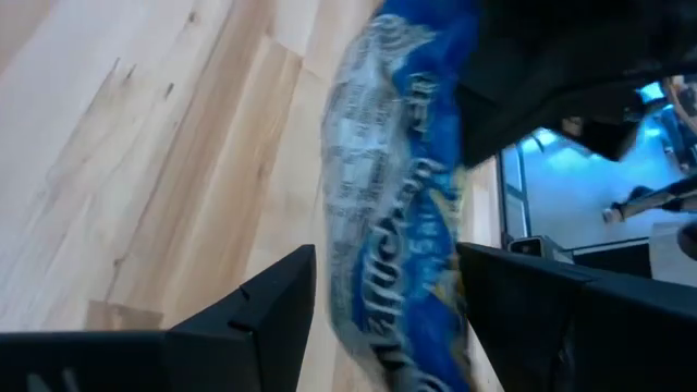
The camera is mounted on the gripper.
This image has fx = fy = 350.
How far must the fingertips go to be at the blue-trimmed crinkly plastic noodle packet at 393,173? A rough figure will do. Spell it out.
three centimetres
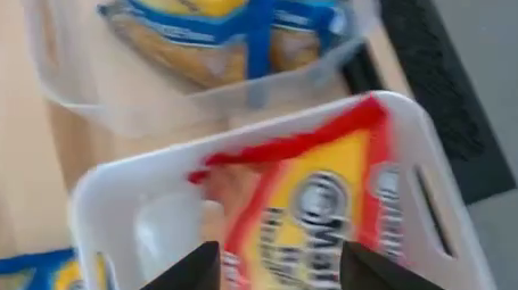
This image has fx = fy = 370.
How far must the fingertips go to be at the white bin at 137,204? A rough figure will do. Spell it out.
eighteen centimetres
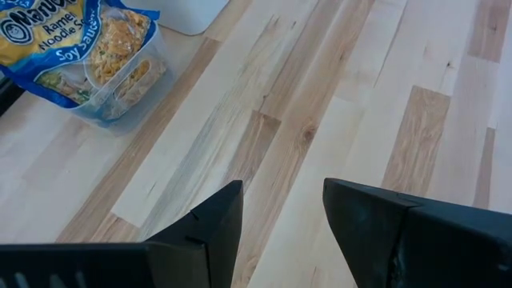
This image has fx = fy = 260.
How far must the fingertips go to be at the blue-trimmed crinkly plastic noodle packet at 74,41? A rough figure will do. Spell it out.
twenty-five centimetres
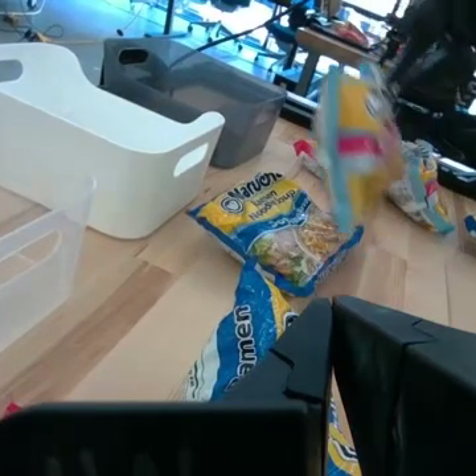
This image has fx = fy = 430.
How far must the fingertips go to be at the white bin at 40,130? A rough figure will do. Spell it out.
twenty-eight centimetres
